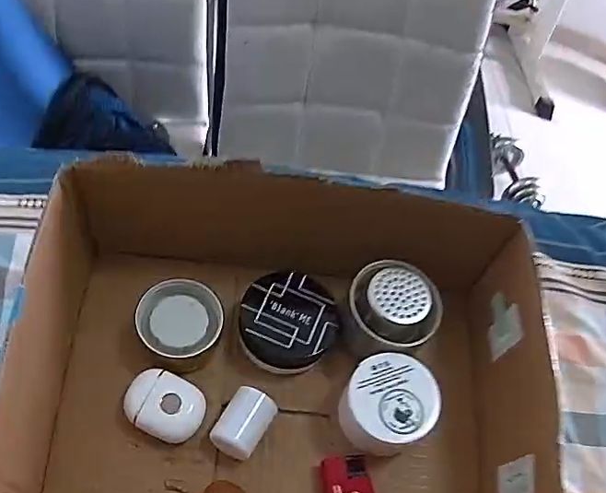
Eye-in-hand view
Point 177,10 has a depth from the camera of 80.4 centimeters.
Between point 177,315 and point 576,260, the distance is 38.2 centimeters.
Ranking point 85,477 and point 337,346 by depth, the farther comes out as point 337,346.
